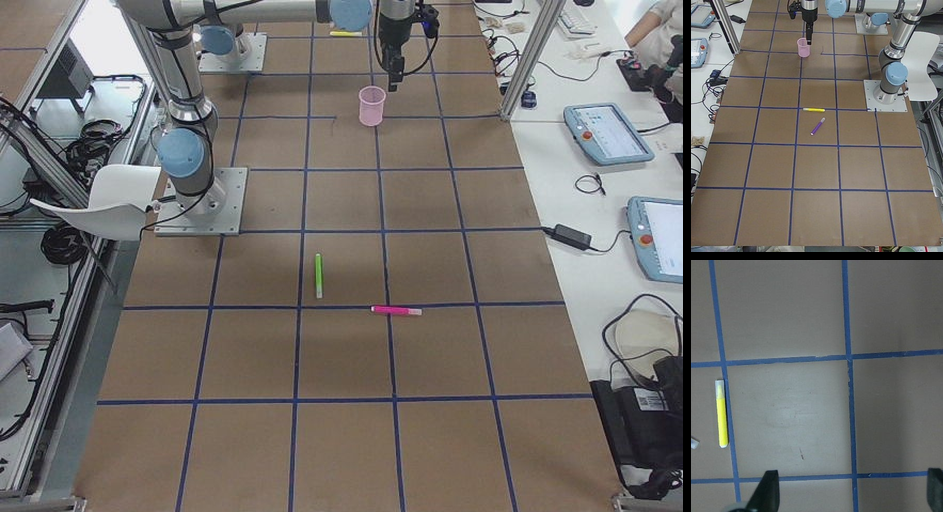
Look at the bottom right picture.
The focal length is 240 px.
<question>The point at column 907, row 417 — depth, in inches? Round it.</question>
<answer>18 inches from the camera.</answer>
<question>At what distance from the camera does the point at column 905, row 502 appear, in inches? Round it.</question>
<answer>19 inches from the camera.</answer>
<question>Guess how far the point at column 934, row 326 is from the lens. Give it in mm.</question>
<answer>Its depth is about 432 millimeters.</answer>
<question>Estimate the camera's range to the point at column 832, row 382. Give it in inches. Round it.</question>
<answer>The camera is 18 inches from the point at column 832, row 382.</answer>
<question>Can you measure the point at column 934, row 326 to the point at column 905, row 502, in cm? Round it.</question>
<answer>They're about 35 centimeters apart.</answer>
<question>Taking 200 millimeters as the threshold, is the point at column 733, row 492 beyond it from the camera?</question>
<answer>Yes</answer>
